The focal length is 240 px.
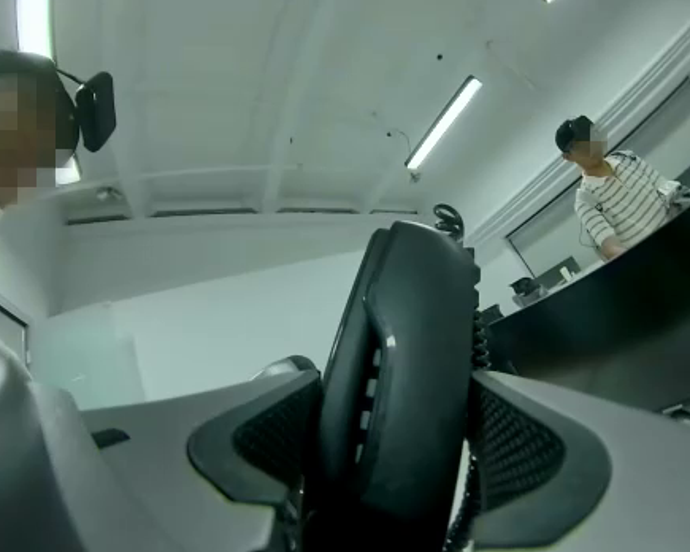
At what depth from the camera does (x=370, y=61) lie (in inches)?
70.66

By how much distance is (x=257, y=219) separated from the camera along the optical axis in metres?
2.928

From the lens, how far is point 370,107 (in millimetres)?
2285

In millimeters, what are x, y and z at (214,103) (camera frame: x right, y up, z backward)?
(-1212, 1474, -1762)

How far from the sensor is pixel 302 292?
2577 mm

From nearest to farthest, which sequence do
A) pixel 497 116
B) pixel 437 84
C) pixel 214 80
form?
pixel 214 80 → pixel 437 84 → pixel 497 116

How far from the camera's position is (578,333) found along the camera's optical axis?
348mm

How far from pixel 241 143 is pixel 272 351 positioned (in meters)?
2.038

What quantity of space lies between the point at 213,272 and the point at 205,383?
1.074 meters

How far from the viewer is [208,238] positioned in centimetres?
257.7

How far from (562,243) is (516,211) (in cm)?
83.0

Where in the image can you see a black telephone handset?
[394,414]

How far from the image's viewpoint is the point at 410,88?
2.154 metres

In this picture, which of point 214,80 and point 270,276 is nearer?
point 214,80

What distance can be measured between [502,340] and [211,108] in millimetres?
2623

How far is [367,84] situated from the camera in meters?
2.030

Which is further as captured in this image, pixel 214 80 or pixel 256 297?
pixel 256 297

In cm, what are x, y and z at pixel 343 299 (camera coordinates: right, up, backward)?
(-2.0, -25.7, -269.8)
